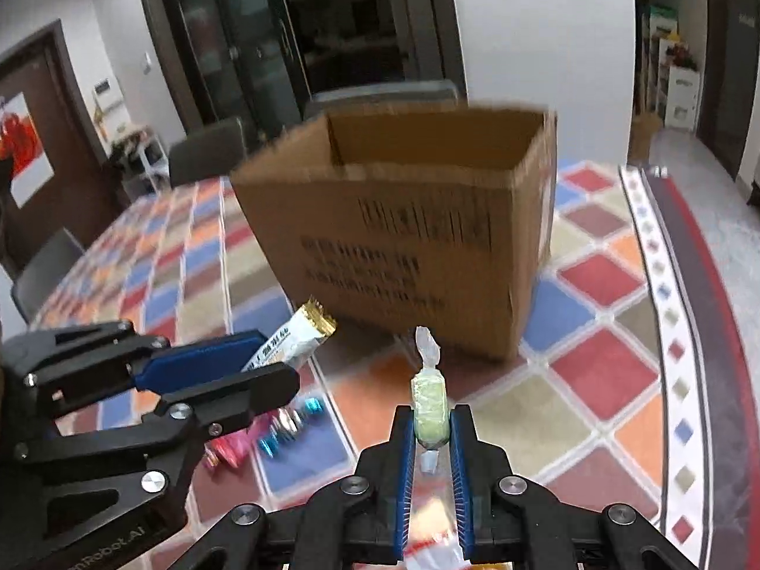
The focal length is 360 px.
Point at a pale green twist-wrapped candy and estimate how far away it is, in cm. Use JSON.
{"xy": [429, 401], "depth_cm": 11.0}
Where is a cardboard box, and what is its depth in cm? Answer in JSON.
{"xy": [415, 232], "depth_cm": 20.5}
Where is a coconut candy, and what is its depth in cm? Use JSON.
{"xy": [298, 334], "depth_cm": 12.2}
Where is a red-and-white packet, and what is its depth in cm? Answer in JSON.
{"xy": [434, 556], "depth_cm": 17.7}
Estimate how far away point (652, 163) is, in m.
1.919
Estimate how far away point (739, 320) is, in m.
1.044
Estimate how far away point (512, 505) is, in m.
0.070
